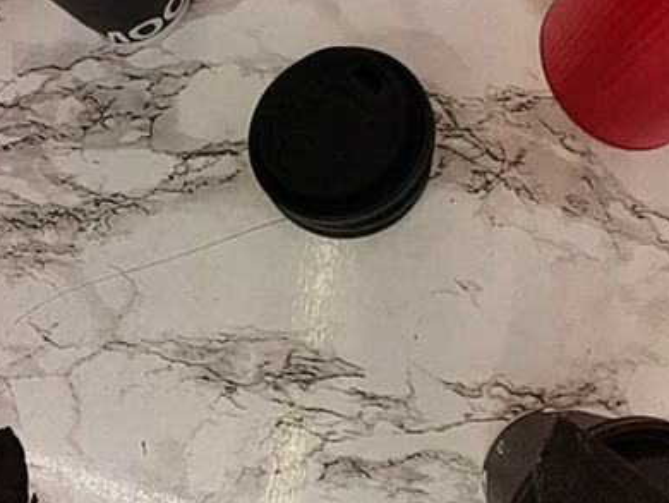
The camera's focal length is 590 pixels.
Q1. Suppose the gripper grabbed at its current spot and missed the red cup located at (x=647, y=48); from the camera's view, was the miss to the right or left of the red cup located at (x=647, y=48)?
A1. Left.

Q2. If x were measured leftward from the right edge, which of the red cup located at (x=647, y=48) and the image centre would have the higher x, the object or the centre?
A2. The centre.

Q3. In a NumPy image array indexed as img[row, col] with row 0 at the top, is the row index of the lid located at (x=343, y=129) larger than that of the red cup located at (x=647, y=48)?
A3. Yes.

